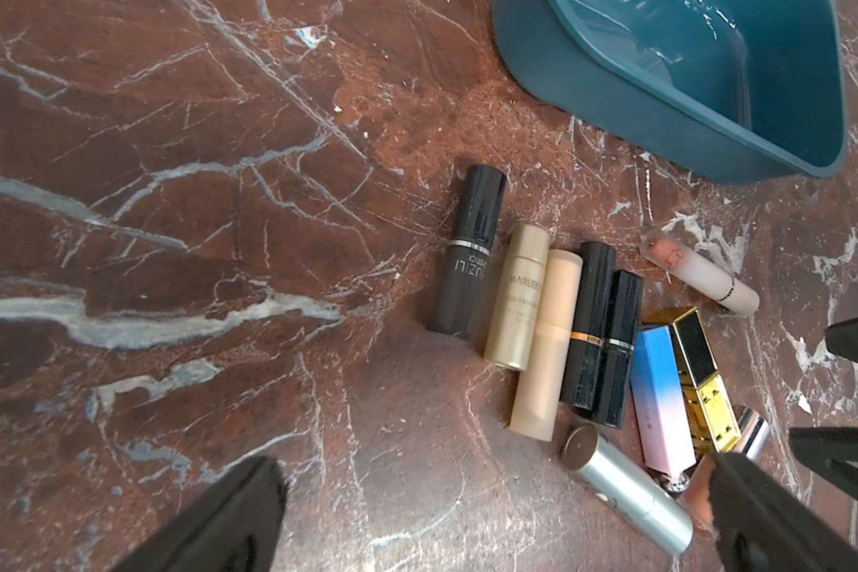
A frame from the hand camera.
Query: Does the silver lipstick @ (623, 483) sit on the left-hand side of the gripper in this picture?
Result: No
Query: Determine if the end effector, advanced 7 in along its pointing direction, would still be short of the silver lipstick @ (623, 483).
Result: No
